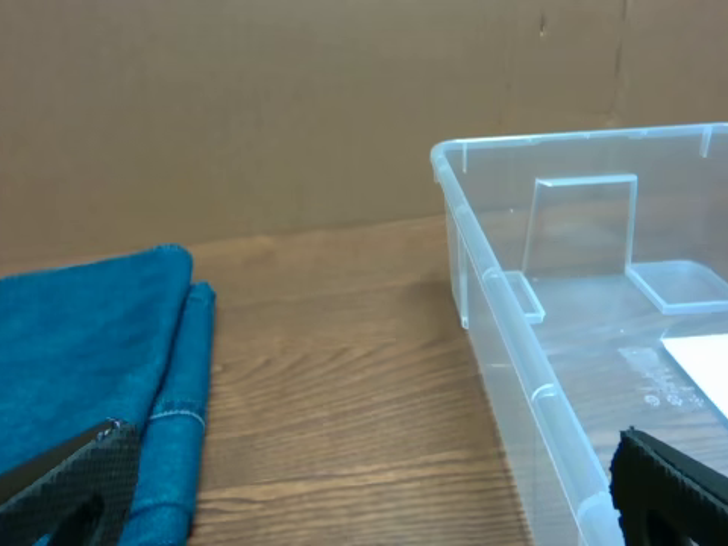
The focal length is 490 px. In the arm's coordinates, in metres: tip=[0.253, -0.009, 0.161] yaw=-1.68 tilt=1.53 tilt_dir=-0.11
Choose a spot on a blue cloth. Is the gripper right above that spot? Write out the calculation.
Blue cloth: at (70, 349)
Spot straight below the gripper: below the picture
Offset right in the picture ~ -0.219 m
Offset up in the picture ~ 0.209 m
Picture right, in the arm's axes = (cos(yaw), sin(yaw)) = (cos(-1.68), sin(-1.68)) = (-0.109, -0.994)
Picture up, in the arm's axes = (-sin(yaw), cos(yaw)) = (0.994, -0.109)
Move = offset right * picture right + offset up * picture up = -0.219 * (-0.109, -0.994) + 0.209 * (0.994, -0.109) = (0.232, 0.195) m
Goal = tip + move = (0.253, -0.009) + (0.232, 0.195) = (0.485, 0.186) m
Distance to move = sqrt(0.232**2 + 0.195**2) = 0.303 m
Lined up (within 0.02 m)? 0.303 >= 0.02, so no
